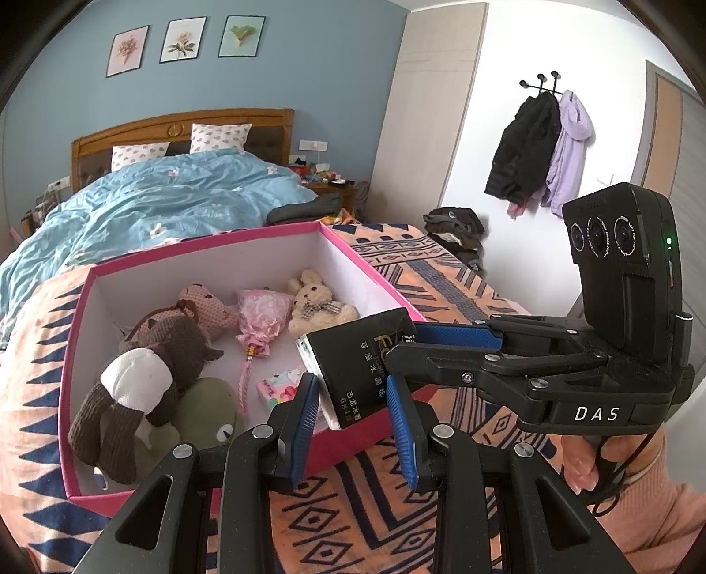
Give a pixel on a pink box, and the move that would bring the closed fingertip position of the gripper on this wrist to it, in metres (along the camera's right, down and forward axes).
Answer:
(366, 270), offset (0.012, -0.076, 0.140)

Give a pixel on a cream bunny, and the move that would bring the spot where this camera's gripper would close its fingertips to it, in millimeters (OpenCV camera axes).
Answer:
(316,305), offset (-44, -42, 178)

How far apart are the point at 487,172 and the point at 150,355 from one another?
70.68 inches

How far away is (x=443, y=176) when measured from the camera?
166.7 centimetres

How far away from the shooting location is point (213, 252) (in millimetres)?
266

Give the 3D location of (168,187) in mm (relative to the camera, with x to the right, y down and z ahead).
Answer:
(-736, -490, 808)

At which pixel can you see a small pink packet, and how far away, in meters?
(278,389), 0.227 meters

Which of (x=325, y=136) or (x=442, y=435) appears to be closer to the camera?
(x=442, y=435)

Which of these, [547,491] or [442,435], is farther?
[442,435]

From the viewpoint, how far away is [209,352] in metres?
0.198

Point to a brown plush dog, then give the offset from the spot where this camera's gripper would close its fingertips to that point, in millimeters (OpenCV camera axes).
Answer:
(146, 367), offset (-128, 0, -1)

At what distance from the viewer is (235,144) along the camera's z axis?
1.394m

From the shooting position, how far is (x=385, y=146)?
204.9 centimetres

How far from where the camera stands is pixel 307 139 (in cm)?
182.3

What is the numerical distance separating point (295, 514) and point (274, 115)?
7.099 feet

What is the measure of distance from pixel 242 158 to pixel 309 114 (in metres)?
0.776

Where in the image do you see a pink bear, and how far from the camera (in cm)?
[203,305], 25.1 cm

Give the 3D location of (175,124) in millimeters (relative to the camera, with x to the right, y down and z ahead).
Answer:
(-1214, -1261, 1207)

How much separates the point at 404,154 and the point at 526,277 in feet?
4.405

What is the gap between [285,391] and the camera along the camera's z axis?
22.6cm

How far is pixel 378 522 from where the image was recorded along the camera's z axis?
0.176m

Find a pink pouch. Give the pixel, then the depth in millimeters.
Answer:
[258, 314], 288 millimeters

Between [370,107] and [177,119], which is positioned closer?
[177,119]
